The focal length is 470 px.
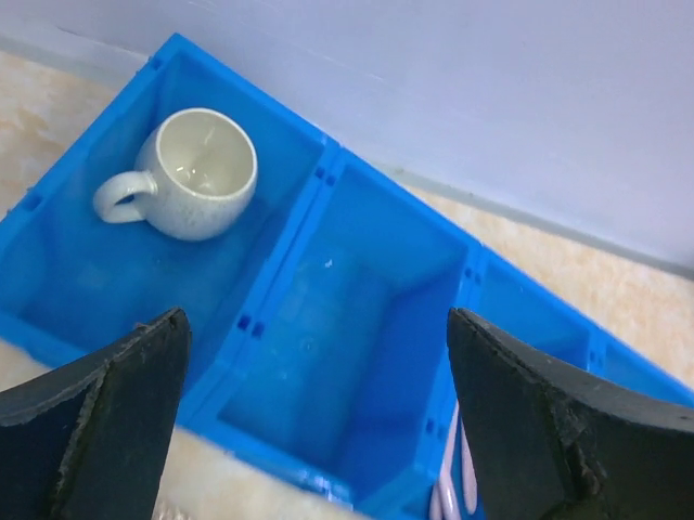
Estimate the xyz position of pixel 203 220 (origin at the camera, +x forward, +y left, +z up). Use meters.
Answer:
(0.349, 0.109, 0.030)

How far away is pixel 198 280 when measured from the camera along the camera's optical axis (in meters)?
0.399

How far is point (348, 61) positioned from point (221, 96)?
0.141m

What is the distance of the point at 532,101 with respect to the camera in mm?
488

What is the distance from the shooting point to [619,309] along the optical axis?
2.251 feet

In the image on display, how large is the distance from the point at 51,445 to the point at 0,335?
0.265 metres

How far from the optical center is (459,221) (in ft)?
1.927

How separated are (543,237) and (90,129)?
573 mm

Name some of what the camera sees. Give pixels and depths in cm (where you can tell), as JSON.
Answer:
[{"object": "white mug", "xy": [195, 173], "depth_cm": 39.9}, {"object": "blue bin", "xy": [284, 325]}]

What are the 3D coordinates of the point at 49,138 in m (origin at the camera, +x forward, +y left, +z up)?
(0.383, 0.255, 0.104)

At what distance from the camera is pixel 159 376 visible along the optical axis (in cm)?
11.8

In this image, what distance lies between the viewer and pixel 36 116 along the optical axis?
385 mm

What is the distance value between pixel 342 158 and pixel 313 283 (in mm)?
132

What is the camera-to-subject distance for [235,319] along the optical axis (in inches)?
11.36

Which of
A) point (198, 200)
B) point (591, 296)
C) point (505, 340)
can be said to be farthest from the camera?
point (591, 296)

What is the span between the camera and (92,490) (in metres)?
0.083

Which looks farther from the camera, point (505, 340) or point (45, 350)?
point (45, 350)

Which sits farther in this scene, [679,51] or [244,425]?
[679,51]
